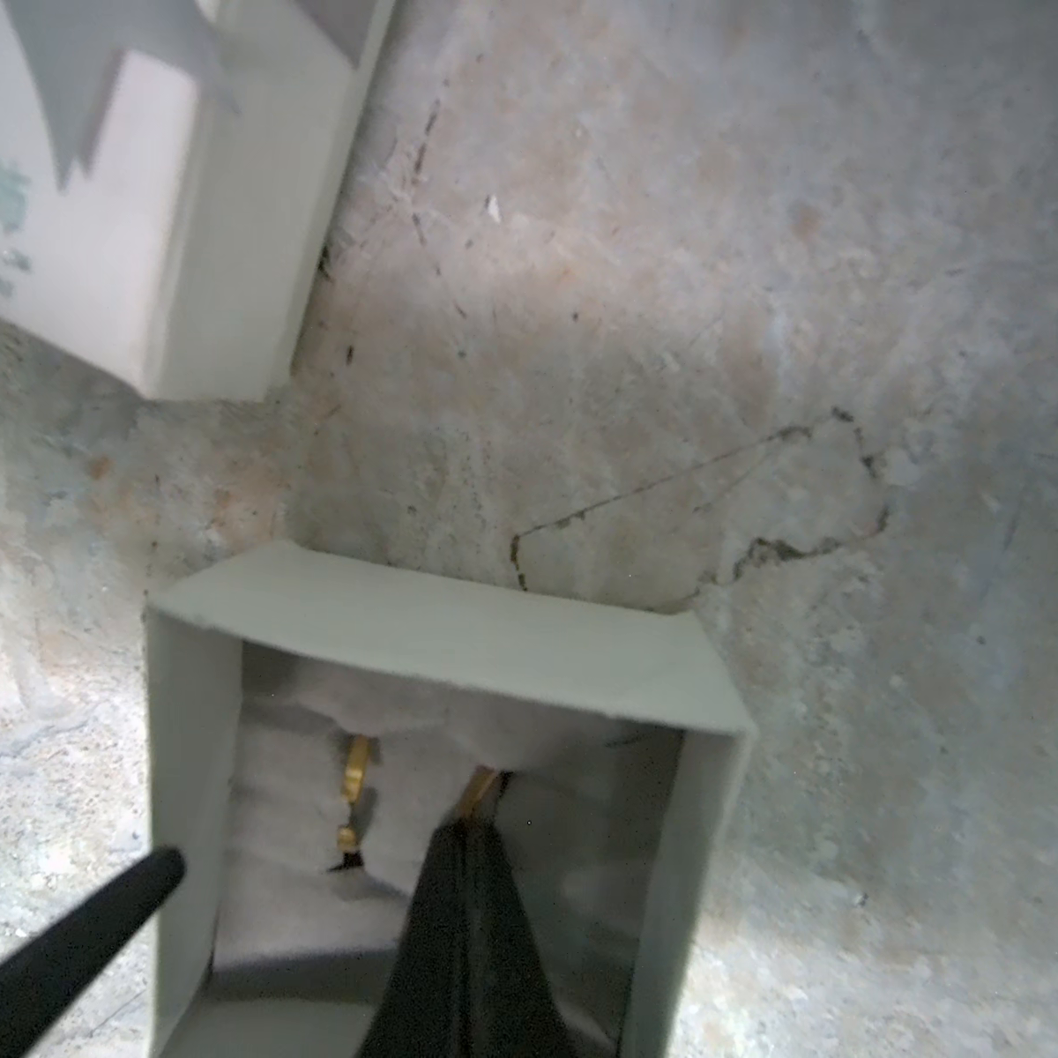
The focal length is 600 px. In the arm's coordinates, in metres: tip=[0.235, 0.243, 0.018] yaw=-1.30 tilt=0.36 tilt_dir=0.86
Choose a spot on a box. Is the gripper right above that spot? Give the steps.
Box: at (150, 262)
Going straight down, the gripper lands at: (476, 800)
Error right in the image ~ -0.028 m
Error up in the image ~ 0.082 m
Image right, in the arm's axes = (cos(yaw), sin(yaw)) = (cos(-1.30), sin(-1.30)) = (0.267, -0.964)
Image up, in the arm's axes = (-sin(yaw), cos(yaw)) = (0.964, 0.267)
Move = error right * image right + error up * image up = -0.028 * (0.267, -0.964) + 0.082 * (0.964, 0.267) = (0.072, 0.049) m
New position = tip + move = (0.235, 0.243) + (0.072, 0.049) = (0.307, 0.292) m
Distance to move = sqrt(0.072**2 + 0.049**2) = 0.087 m
Lined up (within 0.02 m)? 0.087 >= 0.02, so no
